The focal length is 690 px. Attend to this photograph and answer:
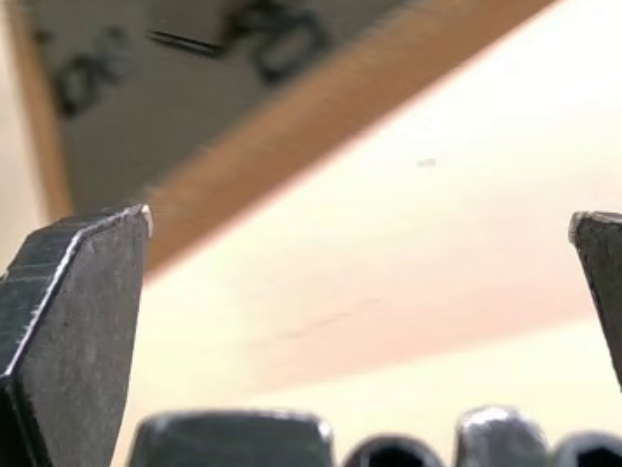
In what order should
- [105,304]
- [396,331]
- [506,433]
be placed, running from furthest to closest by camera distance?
1. [396,331]
2. [105,304]
3. [506,433]

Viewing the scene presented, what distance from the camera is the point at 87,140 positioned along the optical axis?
0.19 metres

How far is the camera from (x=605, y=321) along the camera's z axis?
9.8 cm

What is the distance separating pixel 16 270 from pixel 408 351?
6.85 inches

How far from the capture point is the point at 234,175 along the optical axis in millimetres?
156

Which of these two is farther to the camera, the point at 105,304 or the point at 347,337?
the point at 347,337

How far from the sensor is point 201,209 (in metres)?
0.16

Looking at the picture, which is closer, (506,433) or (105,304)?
(506,433)

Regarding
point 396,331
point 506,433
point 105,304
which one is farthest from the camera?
point 396,331

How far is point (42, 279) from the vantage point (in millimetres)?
71

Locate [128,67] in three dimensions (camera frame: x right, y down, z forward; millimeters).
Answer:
(-49, -45, 183)

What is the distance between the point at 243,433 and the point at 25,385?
2.1cm

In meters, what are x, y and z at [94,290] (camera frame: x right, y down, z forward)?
(-0.025, 0.007, 0.080)

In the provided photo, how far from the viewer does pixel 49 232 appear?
81 millimetres

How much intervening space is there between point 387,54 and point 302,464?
4.27 inches

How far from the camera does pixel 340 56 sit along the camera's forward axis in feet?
0.48

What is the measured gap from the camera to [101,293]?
0.08m

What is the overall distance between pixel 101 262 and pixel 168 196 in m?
0.08

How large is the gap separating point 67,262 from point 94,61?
0.13 m

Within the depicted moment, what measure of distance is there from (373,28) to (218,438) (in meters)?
0.11

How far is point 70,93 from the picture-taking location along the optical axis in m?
0.20

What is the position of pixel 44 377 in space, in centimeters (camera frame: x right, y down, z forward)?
(-2.5, 1.4, 6.5)

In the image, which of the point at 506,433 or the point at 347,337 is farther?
the point at 347,337
